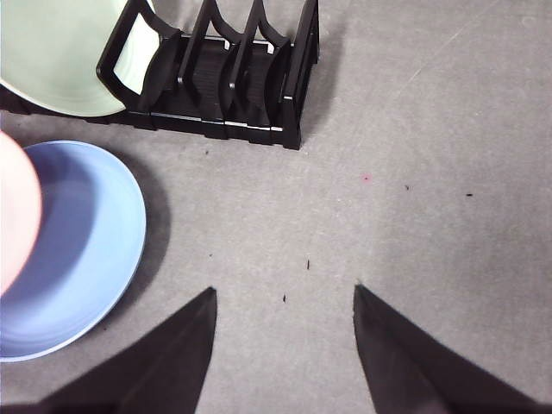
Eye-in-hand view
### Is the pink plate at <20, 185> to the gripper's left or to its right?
left

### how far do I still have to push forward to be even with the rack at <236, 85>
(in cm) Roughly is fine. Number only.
24

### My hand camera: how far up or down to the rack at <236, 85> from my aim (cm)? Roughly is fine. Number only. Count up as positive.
5

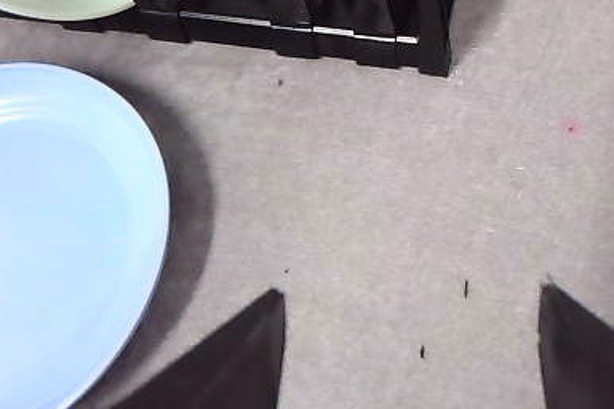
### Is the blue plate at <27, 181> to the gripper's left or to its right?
left

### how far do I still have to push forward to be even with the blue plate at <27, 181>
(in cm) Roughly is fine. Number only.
24

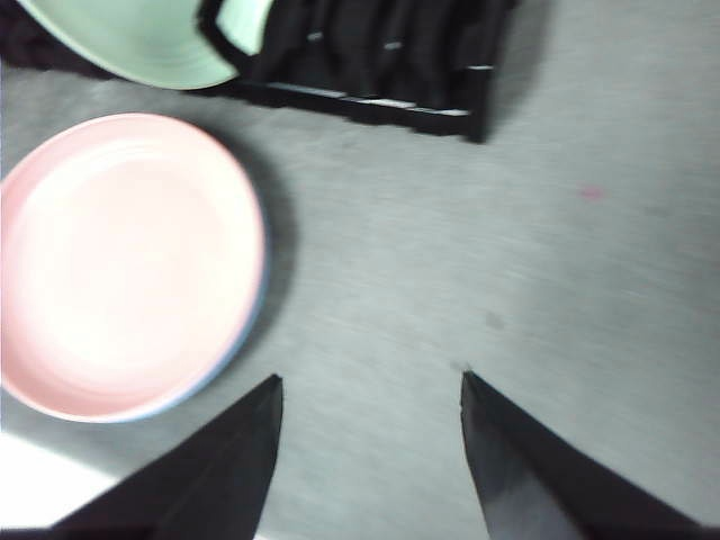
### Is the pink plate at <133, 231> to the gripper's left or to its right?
left

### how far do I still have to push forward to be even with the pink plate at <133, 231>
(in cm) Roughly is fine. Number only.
23

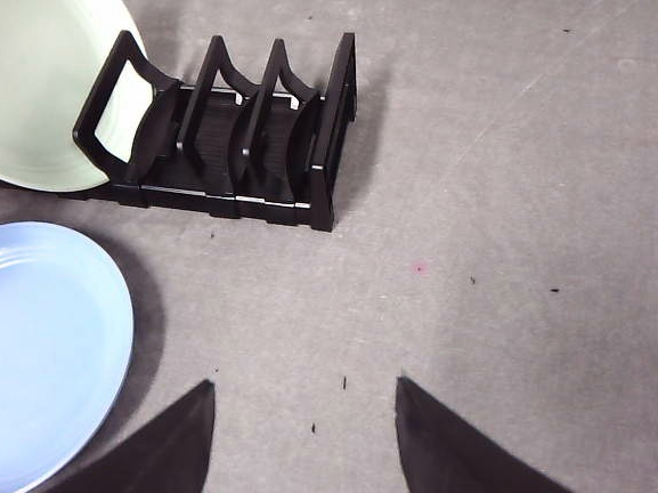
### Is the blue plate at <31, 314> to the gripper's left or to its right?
left

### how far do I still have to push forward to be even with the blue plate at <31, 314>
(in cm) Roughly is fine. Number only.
23

